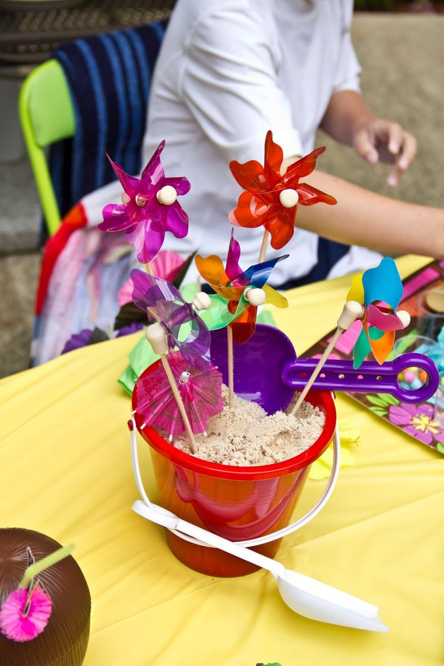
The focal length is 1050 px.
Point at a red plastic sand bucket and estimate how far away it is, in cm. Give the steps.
Location: (230, 493)
Endpoints: (166, 531), (332, 438)
Size in the image = sqrt((332 - 166)**2 + (531 - 438)**2) = 190 px
Actual size ~ 14.6 cm
Depth = focal length * actual size / size in the image = 1050 * 14.6 / 190 = 80.7 cm
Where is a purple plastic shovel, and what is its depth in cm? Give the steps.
Location: (290, 374)
Endpoints: (212, 361), (438, 383)
Size in the image = sqrt((438 - 212)**2 + (383 - 361)**2) = 227 px
Actual size ~ 18.8 cm
Depth = focal length * actual size / size in the image = 1050 * 18.8 / 227 = 87.0 cm
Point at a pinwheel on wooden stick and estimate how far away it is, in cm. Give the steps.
Location: (173, 329)
Endpoints: (153, 275), (195, 452)
Size in the image = sqrt((195 - 153)**2 + (452 - 275)**2) = 182 px
Actual size ~ 12.7 cm
Depth = focal length * actual size / size in the image = 1050 * 12.7 / 182 = 73.3 cm
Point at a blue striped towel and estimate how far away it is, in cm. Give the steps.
Location: (104, 108)
Endpoints: (63, 215), (129, 29)
Size in the image = sqrt((129 - 63)**2 + (215 - 29)**2) = 197 px
Actual size ~ 28.8 cm
Depth = focal length * actual size / size in the image = 1050 * 28.8 / 197 = 153.5 cm
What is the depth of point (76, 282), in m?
1.427
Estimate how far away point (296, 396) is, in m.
0.874
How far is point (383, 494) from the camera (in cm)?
94.2
